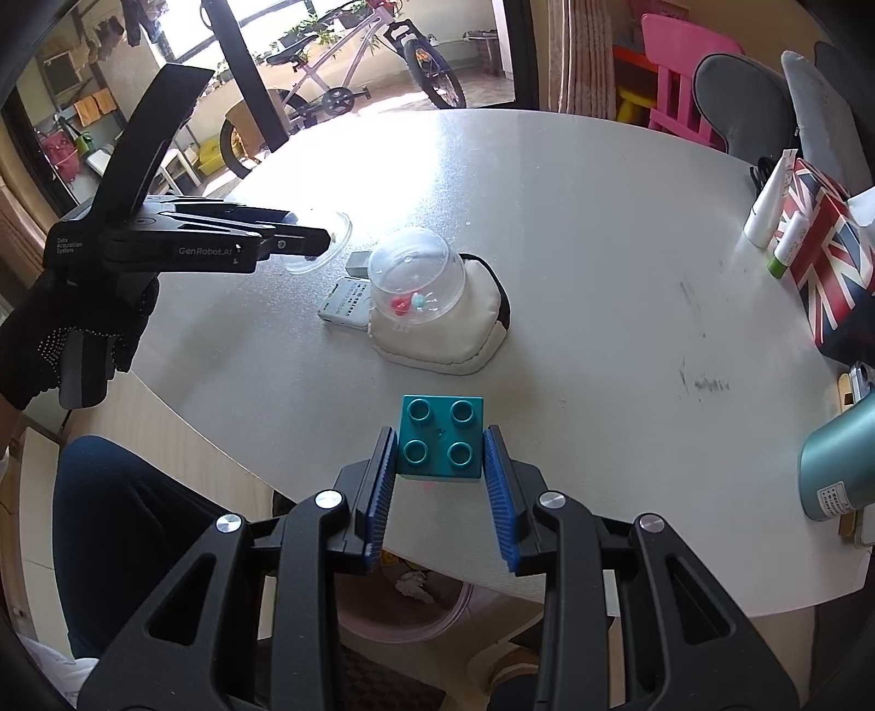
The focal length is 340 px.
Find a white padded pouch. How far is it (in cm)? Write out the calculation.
Location: (443, 339)
Endpoints: (388, 360), (503, 292)
Size in pixels = √((503 − 388)² + (360 − 292)²) = 134 px
Real size ≈ 7.9 cm
Depth = focal length × real size / size in pixels = 340 × 7.9 / 134 = 20.0 cm
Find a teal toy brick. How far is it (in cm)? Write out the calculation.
Location: (441, 438)
Endpoints: (439, 480), (442, 396)
Size in pixels = √((442 − 439)² + (480 − 396)²) = 84 px
Real size ≈ 3.2 cm
Depth = focal length × real size / size in pixels = 340 × 3.2 / 84 = 13.0 cm
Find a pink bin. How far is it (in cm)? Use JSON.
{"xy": [416, 607], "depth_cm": 43.8}
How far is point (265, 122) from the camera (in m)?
0.94
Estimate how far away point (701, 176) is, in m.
0.26
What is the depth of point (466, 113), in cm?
40.6
